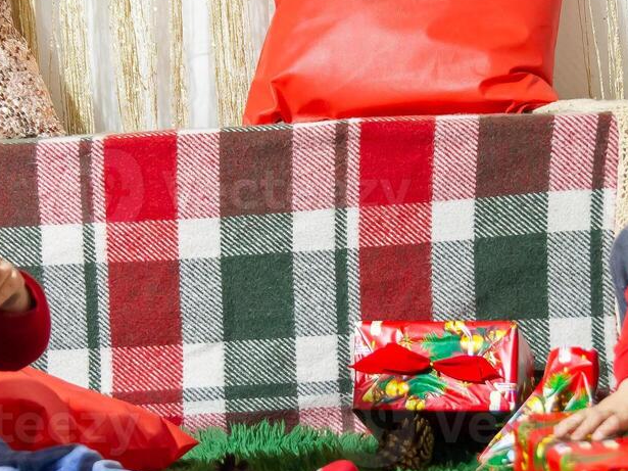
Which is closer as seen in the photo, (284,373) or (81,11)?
(284,373)

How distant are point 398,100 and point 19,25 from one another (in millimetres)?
740

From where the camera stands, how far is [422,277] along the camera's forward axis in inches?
70.7

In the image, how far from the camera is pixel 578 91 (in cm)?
217

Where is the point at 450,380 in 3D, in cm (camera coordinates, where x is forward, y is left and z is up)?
(158, -18, -19)

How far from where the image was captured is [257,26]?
7.26 feet

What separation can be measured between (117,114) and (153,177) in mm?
440

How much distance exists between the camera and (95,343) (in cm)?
187

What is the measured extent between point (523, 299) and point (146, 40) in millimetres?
864

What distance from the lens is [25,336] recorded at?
1420mm

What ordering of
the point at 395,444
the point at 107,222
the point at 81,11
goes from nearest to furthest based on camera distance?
the point at 395,444
the point at 107,222
the point at 81,11

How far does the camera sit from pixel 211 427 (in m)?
1.84

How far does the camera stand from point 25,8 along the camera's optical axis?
2.22 metres

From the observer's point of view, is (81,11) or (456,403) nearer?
(456,403)

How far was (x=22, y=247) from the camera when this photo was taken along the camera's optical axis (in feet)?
6.19

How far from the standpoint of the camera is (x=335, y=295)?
1.81 metres

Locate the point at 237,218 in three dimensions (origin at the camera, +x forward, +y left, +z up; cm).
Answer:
(183, 11, 3)

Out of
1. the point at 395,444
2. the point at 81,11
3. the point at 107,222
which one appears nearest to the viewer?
the point at 395,444

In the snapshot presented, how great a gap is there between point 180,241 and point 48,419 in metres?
0.37

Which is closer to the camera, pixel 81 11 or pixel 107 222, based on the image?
pixel 107 222

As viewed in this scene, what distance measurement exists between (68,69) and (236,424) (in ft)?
2.53

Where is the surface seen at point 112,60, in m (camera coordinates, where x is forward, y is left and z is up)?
(2.25, 0.36, 0.31)

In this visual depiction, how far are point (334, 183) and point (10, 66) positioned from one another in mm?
608
